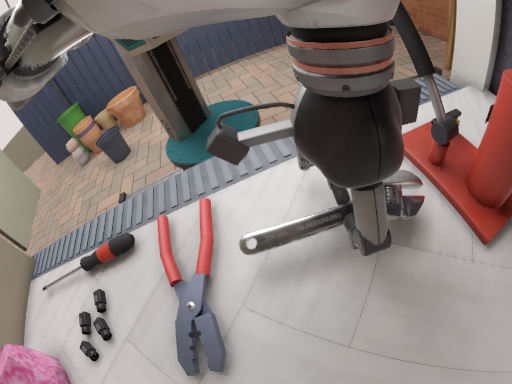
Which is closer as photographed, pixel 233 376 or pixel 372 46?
pixel 372 46

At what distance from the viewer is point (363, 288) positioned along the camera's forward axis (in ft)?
0.672

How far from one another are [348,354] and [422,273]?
0.365 feet

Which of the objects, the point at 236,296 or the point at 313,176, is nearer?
the point at 236,296

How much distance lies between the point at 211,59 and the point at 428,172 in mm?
2289

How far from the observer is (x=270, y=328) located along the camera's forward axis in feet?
0.678

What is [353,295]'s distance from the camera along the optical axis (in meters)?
0.204

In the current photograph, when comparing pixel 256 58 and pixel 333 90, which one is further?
pixel 256 58

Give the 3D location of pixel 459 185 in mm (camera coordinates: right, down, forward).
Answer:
(257, -8, 218)

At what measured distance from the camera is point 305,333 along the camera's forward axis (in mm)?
194

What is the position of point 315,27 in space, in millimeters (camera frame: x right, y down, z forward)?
(25, -70, 81)

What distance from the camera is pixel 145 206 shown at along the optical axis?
377mm

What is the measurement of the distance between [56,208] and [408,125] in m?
2.329

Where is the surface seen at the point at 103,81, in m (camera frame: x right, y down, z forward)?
(-1.490, -1.080, 1.781)

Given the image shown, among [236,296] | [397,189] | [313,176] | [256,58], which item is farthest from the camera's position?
[256,58]

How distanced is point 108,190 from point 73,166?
107.7 centimetres

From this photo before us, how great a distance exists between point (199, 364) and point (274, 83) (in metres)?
1.737

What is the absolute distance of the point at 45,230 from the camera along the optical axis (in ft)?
4.526

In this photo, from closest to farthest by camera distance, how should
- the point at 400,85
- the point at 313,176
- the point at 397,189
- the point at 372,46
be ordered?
the point at 372,46 → the point at 400,85 → the point at 397,189 → the point at 313,176

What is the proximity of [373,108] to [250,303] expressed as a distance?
21.4 centimetres

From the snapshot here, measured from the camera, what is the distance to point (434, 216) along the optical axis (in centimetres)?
22.2

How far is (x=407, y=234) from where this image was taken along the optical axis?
223 mm

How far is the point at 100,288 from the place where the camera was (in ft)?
0.950
